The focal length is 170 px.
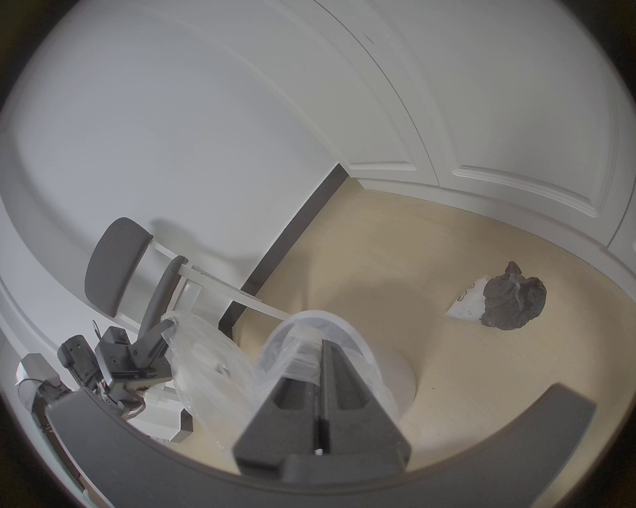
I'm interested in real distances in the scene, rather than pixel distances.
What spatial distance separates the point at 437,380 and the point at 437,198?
453mm

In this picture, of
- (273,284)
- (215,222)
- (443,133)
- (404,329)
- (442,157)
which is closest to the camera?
(443,133)

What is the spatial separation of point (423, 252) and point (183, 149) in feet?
3.10

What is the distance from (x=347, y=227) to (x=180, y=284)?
0.59 meters

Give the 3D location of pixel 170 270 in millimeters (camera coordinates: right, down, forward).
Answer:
(-328, 36, 306)

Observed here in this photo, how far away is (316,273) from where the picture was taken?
2.174 feet

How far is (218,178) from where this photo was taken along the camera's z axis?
0.64m

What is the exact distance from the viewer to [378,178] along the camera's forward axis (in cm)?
53.8

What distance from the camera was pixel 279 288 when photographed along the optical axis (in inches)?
31.21

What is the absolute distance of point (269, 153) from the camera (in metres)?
0.68

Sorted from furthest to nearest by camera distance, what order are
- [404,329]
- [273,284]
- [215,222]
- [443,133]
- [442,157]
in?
[273,284] → [215,222] → [404,329] → [442,157] → [443,133]

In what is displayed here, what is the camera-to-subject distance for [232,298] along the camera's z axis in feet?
1.37

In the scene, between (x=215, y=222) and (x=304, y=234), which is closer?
(x=215, y=222)

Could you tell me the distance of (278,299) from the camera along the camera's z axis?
0.75 meters

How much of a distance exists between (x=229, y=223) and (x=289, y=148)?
1.461 feet

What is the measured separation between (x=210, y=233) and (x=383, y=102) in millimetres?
808

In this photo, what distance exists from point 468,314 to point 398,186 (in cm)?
43.5

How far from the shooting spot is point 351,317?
457 mm

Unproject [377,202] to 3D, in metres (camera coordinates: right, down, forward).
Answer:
(0.230, -0.198, 0.618)

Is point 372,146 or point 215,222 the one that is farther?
point 215,222

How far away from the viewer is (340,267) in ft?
1.94

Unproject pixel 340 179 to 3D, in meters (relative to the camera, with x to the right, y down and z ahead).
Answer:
(0.120, -0.405, 0.873)

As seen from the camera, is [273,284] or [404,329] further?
[273,284]
